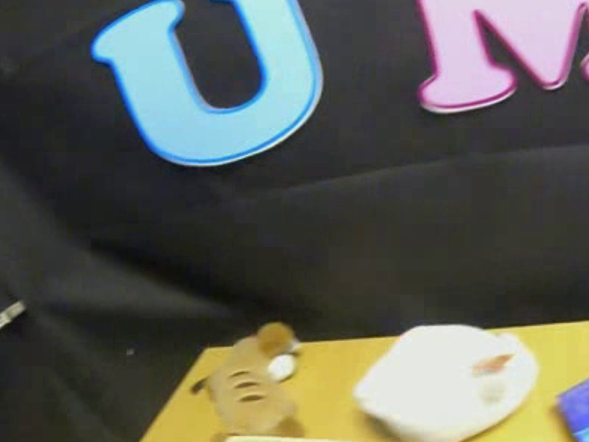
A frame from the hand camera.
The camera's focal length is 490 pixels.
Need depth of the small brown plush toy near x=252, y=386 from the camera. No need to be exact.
approximately 63 cm
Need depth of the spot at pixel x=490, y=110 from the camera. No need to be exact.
approximately 58 cm
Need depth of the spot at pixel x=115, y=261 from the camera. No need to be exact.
approximately 92 cm
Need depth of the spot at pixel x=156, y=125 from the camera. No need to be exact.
approximately 74 cm
